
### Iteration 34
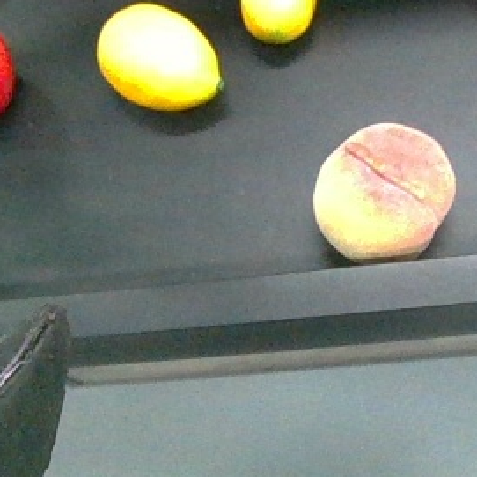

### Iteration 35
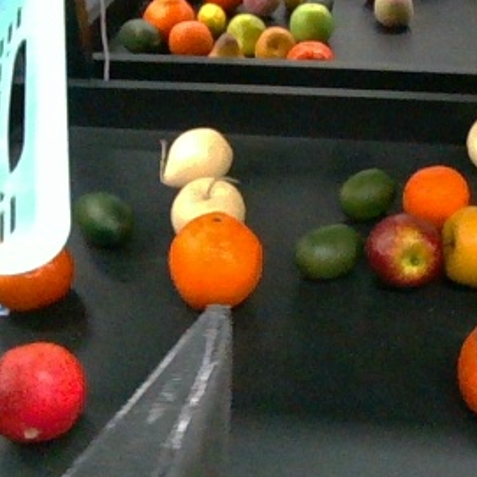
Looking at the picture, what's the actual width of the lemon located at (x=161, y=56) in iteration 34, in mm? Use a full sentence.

Measured across, the lemon located at (x=161, y=56) in iteration 34 comes to 83 mm.

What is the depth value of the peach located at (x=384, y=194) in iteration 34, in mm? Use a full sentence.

Relative to the camera, the peach located at (x=384, y=194) in iteration 34 sits at a depth of 389 mm.

